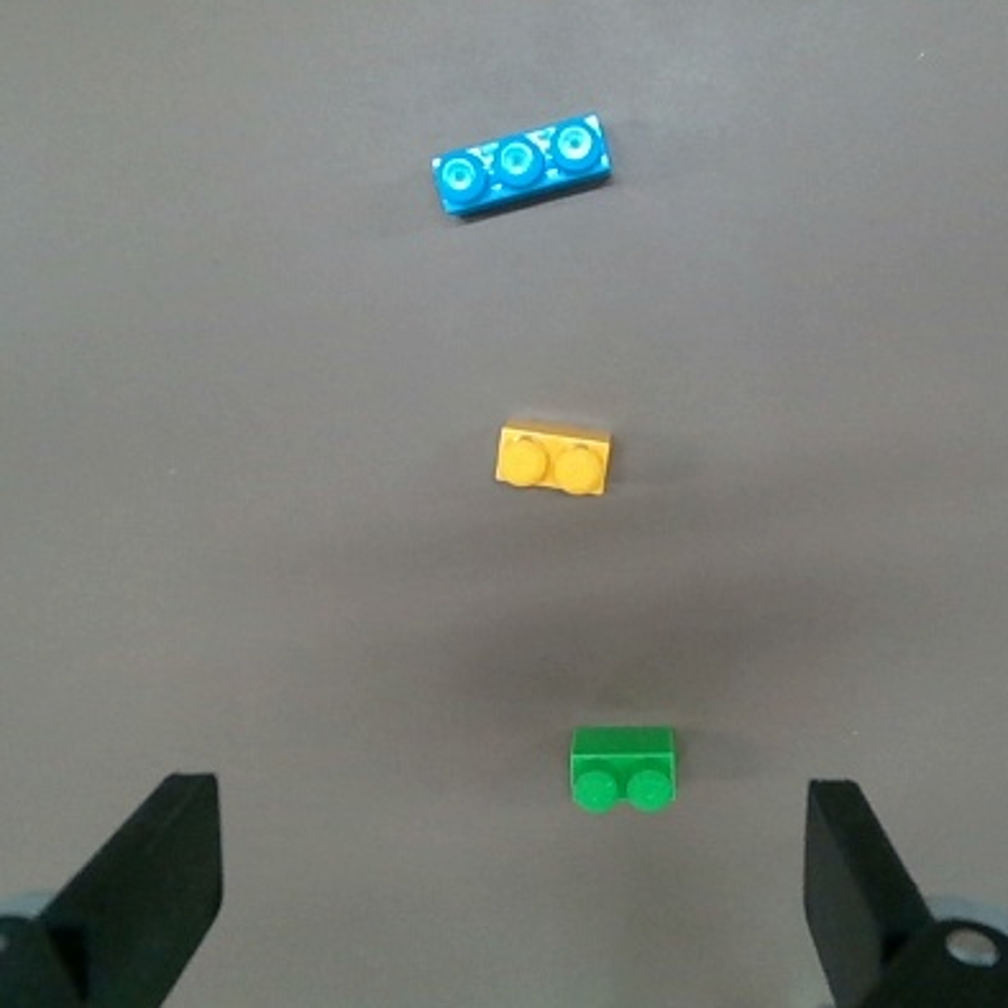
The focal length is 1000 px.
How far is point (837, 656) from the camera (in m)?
0.619
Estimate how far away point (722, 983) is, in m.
0.660
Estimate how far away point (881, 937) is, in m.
0.115
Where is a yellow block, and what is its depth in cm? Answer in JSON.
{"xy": [553, 461], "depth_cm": 56.3}
